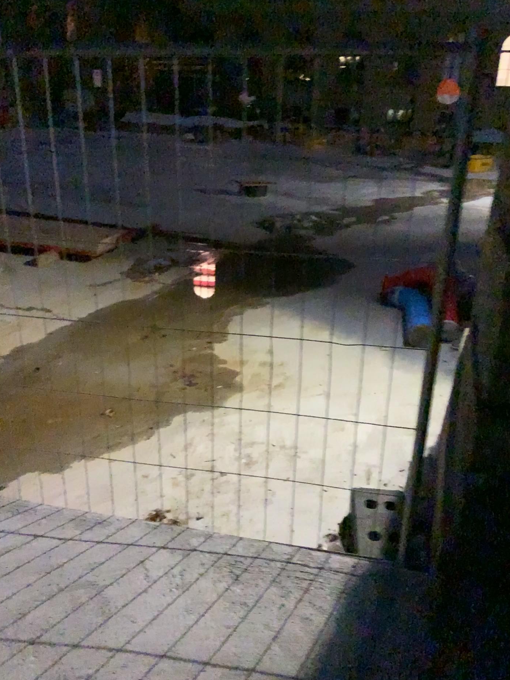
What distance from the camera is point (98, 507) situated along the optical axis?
8.82ft

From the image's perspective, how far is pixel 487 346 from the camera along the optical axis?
1906 millimetres

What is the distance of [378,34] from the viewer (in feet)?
5.33

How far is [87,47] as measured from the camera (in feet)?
5.84

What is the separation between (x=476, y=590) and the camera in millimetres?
1959

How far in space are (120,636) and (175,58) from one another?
5.77 ft

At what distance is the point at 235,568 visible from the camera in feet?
6.69

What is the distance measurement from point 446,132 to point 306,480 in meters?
1.87

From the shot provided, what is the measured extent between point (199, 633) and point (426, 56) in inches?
71.4

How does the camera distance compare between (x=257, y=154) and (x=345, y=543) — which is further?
(x=345, y=543)

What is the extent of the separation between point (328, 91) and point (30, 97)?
0.97 metres

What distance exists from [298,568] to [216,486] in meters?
0.91

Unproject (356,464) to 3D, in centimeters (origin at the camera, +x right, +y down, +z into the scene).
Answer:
(54, 67, 314)

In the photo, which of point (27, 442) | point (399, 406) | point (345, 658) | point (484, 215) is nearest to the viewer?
point (345, 658)

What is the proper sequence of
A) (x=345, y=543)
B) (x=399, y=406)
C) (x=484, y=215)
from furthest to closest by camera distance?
(x=399, y=406) > (x=345, y=543) > (x=484, y=215)

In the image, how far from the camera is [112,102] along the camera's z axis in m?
1.84

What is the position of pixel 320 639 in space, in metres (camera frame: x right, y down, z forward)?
(0.20, 0.90, 1.76)

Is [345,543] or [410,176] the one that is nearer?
[410,176]

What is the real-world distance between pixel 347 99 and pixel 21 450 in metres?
2.57

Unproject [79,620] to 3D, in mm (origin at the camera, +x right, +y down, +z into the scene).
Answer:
(-550, 878, 1827)

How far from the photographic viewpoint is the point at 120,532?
7.29ft

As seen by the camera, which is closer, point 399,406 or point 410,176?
point 410,176

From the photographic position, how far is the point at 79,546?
2149 millimetres
